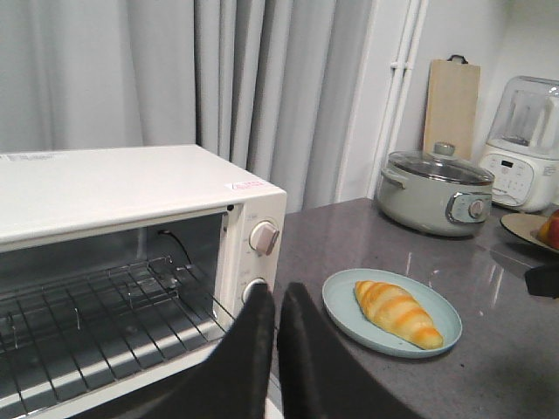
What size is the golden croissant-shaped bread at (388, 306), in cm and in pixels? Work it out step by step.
Actual span ≈ 12.9 cm
Edges: (355, 290), (438, 331)
Span in pixels = sqrt((438 - 355)^2 + (331 - 290)^2) = 93 px
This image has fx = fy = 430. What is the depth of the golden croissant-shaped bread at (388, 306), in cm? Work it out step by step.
Distance from the camera = focal length * actual span / span in pixels = 430 * 12.9 / 93 = 59.6 cm
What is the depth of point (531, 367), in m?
0.571
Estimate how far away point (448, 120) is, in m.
1.218
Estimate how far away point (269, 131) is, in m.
0.845
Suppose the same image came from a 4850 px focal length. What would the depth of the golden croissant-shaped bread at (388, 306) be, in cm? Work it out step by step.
Distance from the camera = focal length * actual span / span in pixels = 4850 * 12.9 / 93 = 672.7 cm
